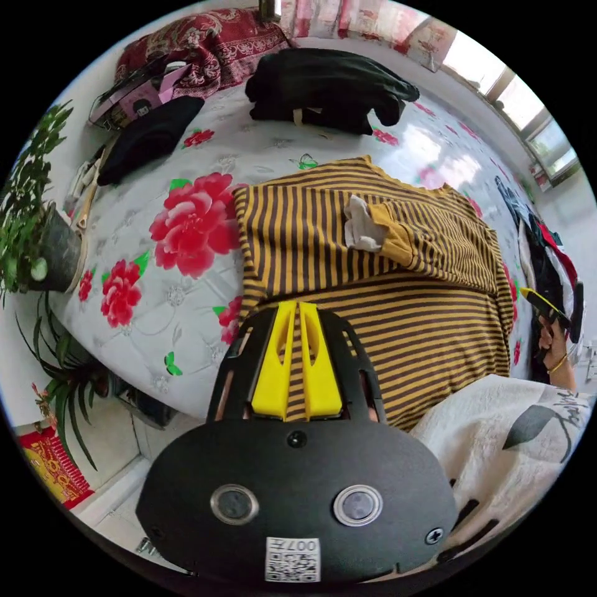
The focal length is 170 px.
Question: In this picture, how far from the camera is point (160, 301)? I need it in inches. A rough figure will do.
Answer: 10 inches.

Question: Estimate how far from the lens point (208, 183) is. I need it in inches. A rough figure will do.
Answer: 12 inches.

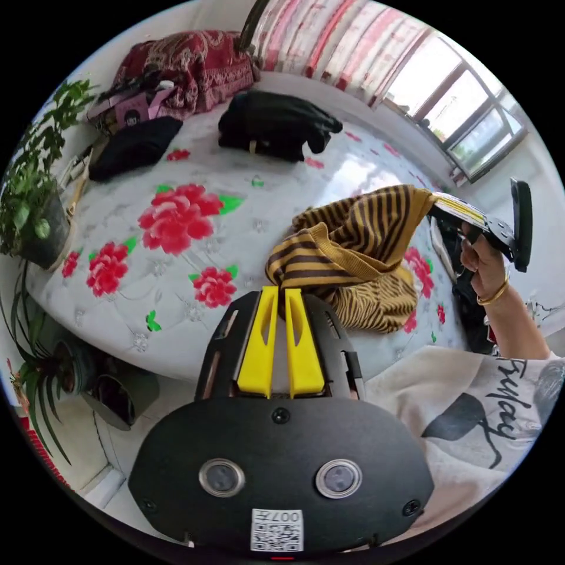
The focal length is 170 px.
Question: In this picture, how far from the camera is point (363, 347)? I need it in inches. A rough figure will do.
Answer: 15 inches.

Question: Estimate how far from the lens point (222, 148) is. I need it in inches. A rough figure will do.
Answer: 20 inches.

